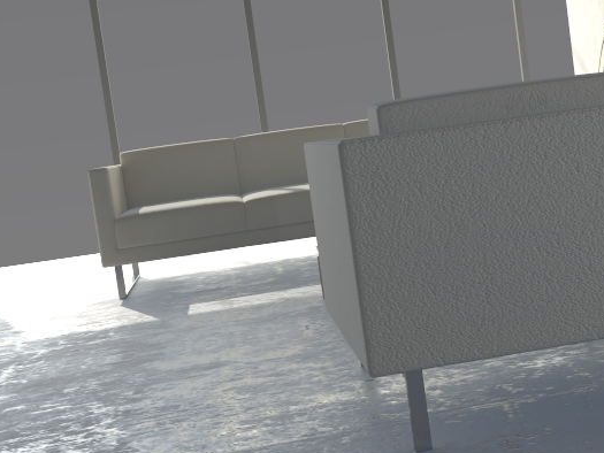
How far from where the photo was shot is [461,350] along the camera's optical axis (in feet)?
6.15

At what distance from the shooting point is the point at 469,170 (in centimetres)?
185

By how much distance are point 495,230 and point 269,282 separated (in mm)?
2686

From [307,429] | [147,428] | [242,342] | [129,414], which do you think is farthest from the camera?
[242,342]

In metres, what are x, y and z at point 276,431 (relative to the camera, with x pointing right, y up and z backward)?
(-0.05, -0.43, -2.18)

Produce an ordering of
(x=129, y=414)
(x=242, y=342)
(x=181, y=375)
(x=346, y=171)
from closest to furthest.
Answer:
(x=346, y=171) < (x=129, y=414) < (x=181, y=375) < (x=242, y=342)

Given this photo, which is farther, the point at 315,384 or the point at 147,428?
the point at 315,384

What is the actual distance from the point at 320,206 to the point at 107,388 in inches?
35.2

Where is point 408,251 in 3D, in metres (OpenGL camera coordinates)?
(0.20, -0.05, -1.85)

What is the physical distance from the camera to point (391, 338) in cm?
186

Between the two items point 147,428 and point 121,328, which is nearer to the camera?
point 147,428

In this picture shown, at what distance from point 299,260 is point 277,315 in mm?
1528

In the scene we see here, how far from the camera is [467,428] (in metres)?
2.00

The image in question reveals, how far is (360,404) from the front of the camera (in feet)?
7.53

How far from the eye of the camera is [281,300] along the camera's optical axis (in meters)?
3.93

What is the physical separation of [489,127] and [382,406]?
722mm

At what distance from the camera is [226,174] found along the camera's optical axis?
520cm

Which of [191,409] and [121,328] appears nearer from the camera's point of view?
[191,409]

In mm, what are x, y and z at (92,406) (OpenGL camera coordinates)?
(-531, -458, -2663)

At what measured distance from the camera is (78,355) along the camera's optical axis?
3.40 m

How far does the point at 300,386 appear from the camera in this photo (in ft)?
8.32

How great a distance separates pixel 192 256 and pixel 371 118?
4146 millimetres

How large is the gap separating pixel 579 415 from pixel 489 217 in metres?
0.44
